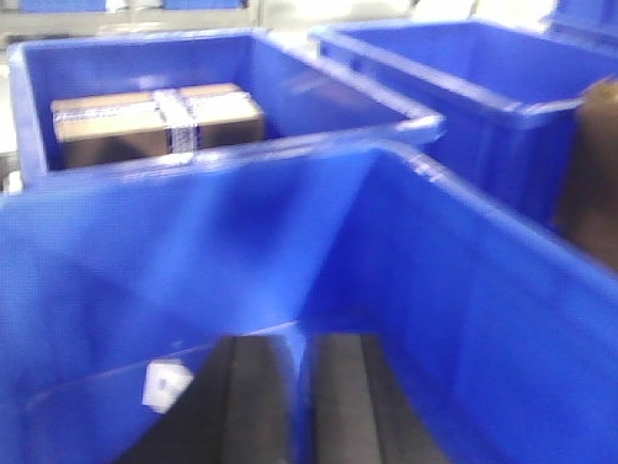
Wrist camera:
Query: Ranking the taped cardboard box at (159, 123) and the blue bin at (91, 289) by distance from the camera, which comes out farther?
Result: taped cardboard box
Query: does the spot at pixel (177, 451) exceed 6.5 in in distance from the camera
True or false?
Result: false
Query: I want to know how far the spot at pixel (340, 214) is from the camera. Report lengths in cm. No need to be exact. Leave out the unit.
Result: 50
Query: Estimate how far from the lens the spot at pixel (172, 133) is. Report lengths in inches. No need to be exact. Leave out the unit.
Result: 29
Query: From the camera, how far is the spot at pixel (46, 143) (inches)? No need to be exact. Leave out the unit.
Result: 29
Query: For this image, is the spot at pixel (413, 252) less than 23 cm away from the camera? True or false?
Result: false
